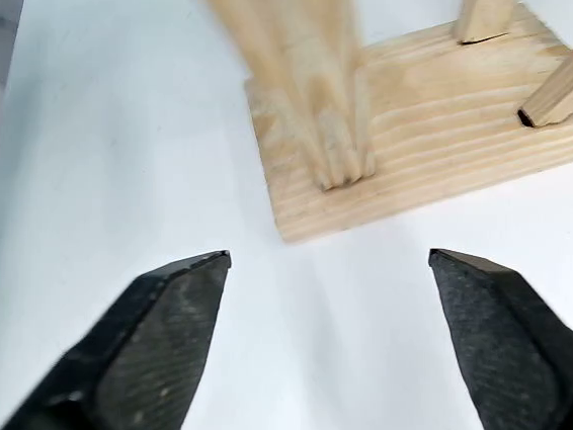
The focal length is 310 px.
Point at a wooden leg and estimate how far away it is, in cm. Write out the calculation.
Pixel: (486, 15)
Edges: (459, 19), (510, 19)
Span in the image = 510 - 459 = 51 px
True span: about 3.9 cm
Distance = focal length * true span / span in the image = 310 * 3.9 / 51 = 23.7 cm
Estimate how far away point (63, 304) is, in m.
0.21
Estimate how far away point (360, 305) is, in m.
0.17
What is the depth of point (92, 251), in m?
0.22
